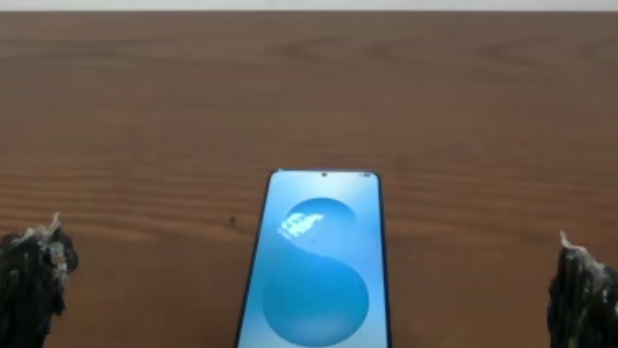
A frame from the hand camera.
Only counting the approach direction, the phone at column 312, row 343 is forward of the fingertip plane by 11 cm.
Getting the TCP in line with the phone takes 0 cm right and 15 cm down.
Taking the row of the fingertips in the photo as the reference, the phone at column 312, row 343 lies below it.
